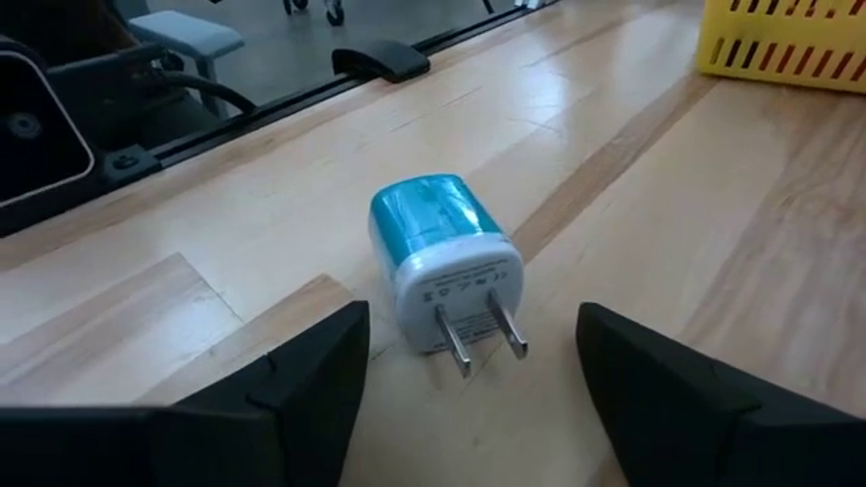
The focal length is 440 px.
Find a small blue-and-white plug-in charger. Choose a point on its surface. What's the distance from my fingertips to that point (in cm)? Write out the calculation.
Where the fingertips would meet: pixel (476, 321), depth ≈ 10.9 cm
Small blue-and-white plug-in charger: pixel (440, 257), depth ≈ 9.0 cm
Forward = object depth - fingertip depth = 9.0 - 10.9 = -1.9 cm
Right of the fingertips ≈ -0.9 cm
Down from the fingertips ≈ -1.6 cm
Distance = √(forward² + right² + down²) = √((-1.9)² + (-0.9)² + (-1.6)²) = 2.6 cm
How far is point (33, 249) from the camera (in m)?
0.147
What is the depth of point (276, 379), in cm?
6.6
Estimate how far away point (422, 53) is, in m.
0.262
